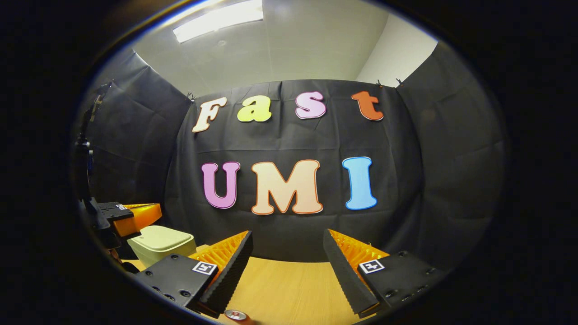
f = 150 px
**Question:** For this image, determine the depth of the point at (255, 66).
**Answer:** Somewhere near 1.739 m.

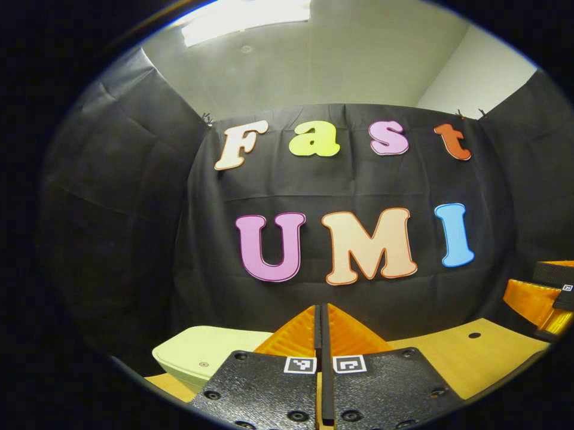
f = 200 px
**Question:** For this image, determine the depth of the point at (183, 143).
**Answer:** Somewhere near 0.816 m.

